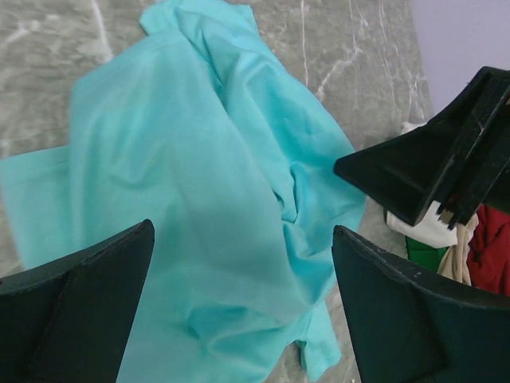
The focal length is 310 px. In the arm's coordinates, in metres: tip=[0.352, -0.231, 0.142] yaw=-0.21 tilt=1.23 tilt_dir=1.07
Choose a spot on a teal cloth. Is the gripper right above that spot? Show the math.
Teal cloth: at (197, 139)
Going straight down, the gripper lands at: (159, 243)
Gap right in the image ≈ 0.005 m
Gap up in the image ≈ 0.069 m
Image right, in the arm's axes = (cos(yaw), sin(yaw)) = (cos(-0.21), sin(-0.21)) = (0.978, -0.208)
Image up, in the arm's axes = (-sin(yaw), cos(yaw)) = (0.208, 0.978)
Move = gap right * image right + gap up * image up = 0.005 * (0.978, -0.208) + 0.069 * (0.208, 0.978) = (0.019, 0.066) m
New position = tip + move = (0.352, -0.231) + (0.019, 0.066) = (0.371, -0.165) m
Length of the move = sqrt(0.019^2 + 0.066^2) = 0.069 m
Lined up (within 0.02 m)? 0.069 >= 0.02, so no
